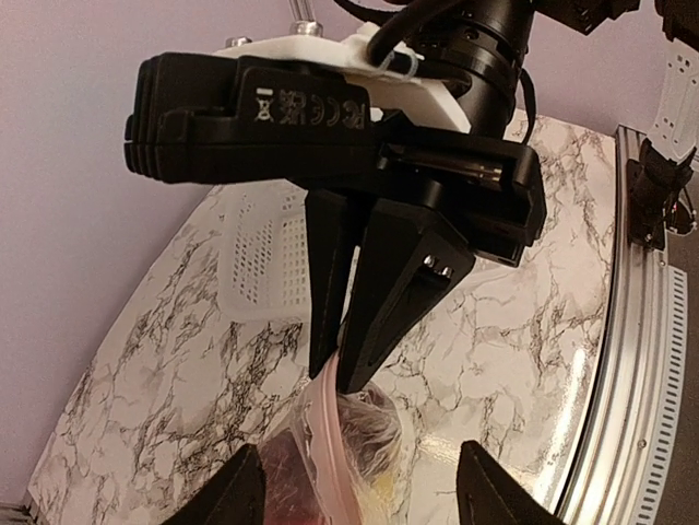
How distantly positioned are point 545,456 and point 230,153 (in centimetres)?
43.6

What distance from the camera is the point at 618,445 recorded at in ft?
1.073

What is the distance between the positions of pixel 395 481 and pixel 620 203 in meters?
0.543

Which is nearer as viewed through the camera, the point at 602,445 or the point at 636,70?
the point at 602,445

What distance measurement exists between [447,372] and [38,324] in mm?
607

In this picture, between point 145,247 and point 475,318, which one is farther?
point 145,247

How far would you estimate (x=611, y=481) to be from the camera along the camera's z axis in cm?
30.8

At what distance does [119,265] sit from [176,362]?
0.214 meters

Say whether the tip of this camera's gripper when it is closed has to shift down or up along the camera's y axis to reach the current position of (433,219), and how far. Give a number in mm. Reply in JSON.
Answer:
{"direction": "up", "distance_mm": 68}

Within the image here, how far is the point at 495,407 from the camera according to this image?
388mm

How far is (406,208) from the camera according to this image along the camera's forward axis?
0.111 metres

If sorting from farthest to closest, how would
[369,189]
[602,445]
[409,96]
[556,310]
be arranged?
[556,310] → [602,445] → [369,189] → [409,96]

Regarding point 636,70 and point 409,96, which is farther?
point 636,70

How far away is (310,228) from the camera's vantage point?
134mm

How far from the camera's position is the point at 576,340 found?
408 millimetres

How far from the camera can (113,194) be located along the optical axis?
50.0 centimetres

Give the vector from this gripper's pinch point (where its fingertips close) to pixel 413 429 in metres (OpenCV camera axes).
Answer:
(0.064, 0.129, 0.300)

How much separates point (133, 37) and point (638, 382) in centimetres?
87.1

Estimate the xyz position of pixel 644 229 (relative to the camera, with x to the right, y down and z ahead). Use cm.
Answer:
(45.2, -6.4, 45.3)

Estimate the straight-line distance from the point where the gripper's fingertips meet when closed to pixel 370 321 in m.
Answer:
0.047

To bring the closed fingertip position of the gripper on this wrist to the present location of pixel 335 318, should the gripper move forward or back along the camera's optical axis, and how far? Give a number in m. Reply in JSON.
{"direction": "forward", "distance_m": 0.044}

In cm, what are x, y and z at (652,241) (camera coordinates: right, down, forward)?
(45.7, -4.4, 44.2)

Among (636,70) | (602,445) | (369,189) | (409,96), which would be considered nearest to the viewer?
(409,96)

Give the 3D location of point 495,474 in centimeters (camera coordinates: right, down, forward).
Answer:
(3.1, 4.6, 7.0)

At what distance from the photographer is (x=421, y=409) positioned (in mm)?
403

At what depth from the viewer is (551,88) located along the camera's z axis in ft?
2.057

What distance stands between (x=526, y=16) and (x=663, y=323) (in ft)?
1.547
